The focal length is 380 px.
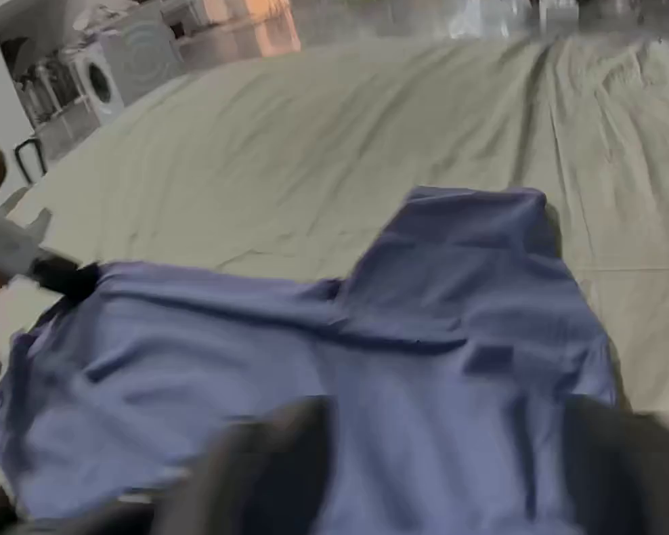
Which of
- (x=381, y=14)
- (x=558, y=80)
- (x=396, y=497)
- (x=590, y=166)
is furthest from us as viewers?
(x=381, y=14)

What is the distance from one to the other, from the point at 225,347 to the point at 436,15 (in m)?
3.99

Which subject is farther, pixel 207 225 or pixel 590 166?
pixel 207 225

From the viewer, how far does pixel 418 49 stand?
2.547ft

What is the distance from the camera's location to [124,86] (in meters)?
2.29

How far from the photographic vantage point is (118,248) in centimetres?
51.5

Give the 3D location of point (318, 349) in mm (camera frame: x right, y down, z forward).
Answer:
(-14, 64, 301)

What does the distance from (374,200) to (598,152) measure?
27.4 centimetres

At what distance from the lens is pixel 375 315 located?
298mm

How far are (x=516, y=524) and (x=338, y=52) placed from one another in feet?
3.35

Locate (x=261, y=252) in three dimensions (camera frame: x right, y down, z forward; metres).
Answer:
(-0.078, -0.015, 0.407)

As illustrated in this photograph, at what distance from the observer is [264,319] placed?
334 millimetres

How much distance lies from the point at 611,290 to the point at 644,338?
0.05 m

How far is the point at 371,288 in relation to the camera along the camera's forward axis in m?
0.31

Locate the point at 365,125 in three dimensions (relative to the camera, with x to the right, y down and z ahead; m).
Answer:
(0.039, -0.209, 0.545)

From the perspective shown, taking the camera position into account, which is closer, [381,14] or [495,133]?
[495,133]

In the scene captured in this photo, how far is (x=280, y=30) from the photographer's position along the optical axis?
439.3 cm

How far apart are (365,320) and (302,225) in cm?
15.9

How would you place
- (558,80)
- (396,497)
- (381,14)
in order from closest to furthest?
(396,497), (558,80), (381,14)

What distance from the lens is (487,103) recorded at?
505 mm

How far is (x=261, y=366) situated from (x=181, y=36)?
811.7cm

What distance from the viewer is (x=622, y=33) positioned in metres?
1.93

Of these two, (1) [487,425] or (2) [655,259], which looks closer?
(1) [487,425]
